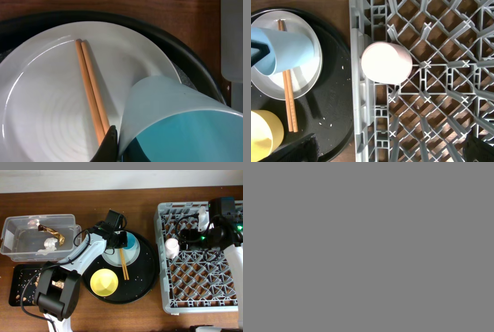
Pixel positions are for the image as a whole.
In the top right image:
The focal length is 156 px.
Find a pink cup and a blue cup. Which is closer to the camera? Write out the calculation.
Pink cup: pixel (386, 62), depth ≈ 21.7 cm
Blue cup: pixel (286, 49), depth ≈ 25.8 cm
Comparison: 21.7 < 25.8
Answer: pink cup
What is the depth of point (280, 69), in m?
0.261
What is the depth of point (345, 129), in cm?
34.5
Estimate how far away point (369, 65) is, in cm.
22.3
